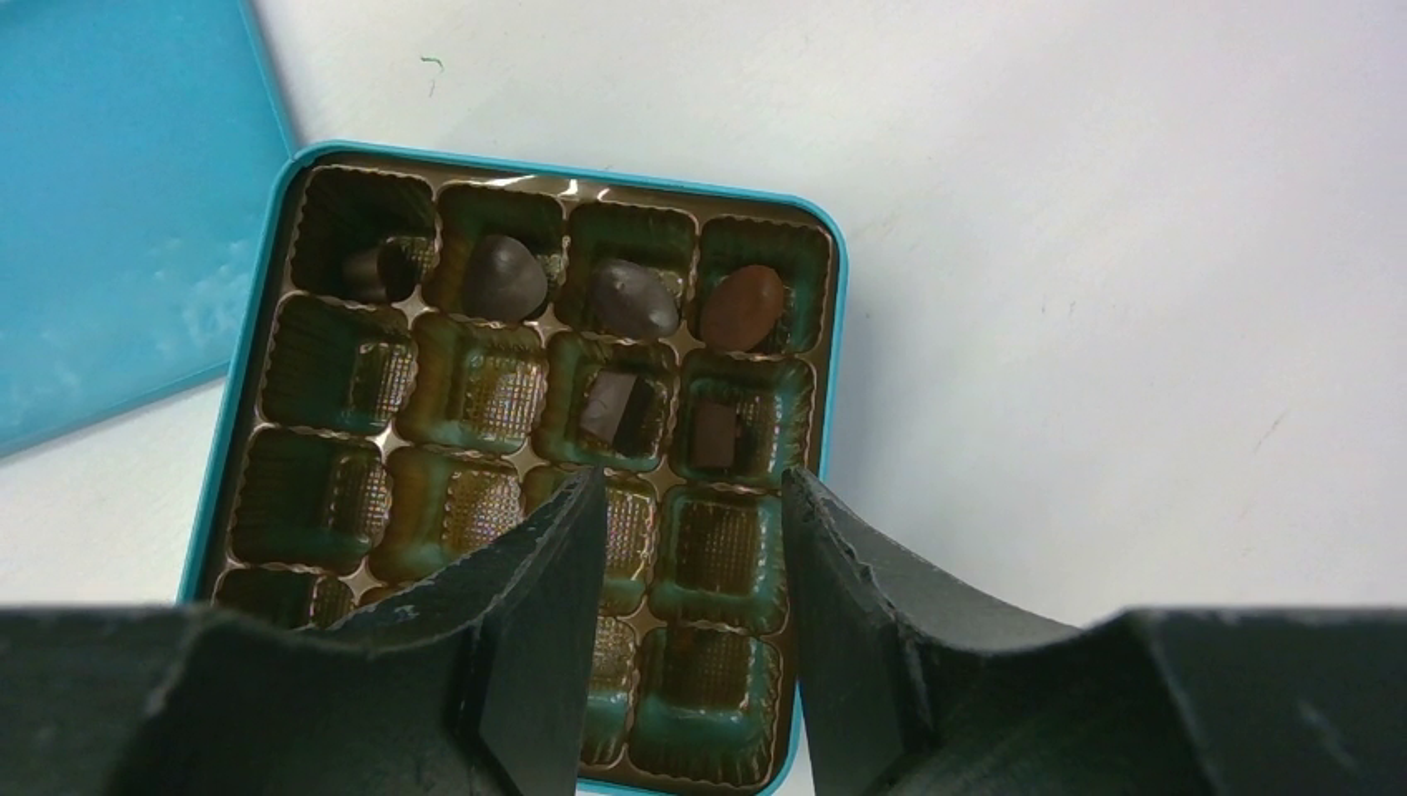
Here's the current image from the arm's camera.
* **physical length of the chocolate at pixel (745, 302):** 3.3 centimeters
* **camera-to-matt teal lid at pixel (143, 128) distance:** 28.3 centimeters
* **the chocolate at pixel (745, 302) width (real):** 2.3 centimeters
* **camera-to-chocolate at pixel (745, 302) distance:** 23.4 centimeters
